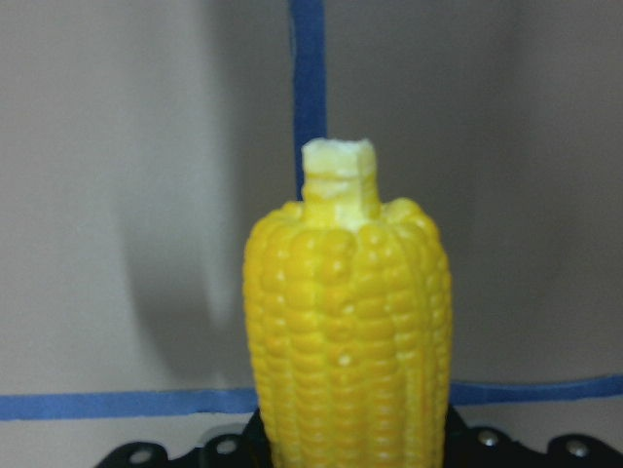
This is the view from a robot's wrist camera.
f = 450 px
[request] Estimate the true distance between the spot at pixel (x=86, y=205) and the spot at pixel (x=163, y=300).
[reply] Approximately 3.8 centimetres.
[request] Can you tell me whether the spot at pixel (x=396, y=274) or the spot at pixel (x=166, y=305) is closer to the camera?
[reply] The spot at pixel (x=396, y=274).
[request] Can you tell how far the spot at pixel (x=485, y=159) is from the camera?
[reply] Approximately 13.8 centimetres.
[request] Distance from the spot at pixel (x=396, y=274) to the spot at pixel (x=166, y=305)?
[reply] Approximately 8.7 centimetres.
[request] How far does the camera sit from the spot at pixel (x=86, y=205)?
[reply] Approximately 14.0 centimetres.
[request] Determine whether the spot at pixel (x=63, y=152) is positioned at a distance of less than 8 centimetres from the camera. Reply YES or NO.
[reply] NO.
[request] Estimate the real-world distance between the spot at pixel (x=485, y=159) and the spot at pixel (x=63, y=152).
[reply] Approximately 12.8 centimetres.
